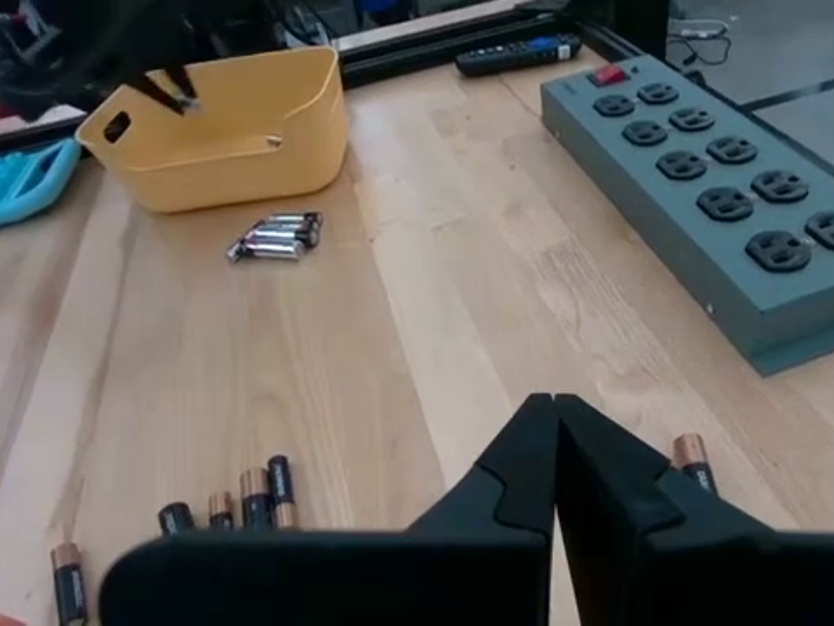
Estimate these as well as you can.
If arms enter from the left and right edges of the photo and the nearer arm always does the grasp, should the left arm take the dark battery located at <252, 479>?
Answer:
yes
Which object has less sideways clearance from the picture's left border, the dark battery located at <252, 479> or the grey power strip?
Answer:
the dark battery
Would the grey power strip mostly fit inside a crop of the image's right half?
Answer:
yes
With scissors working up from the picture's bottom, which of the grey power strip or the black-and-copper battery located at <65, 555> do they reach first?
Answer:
the black-and-copper battery
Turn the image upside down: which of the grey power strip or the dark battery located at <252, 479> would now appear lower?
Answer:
the grey power strip
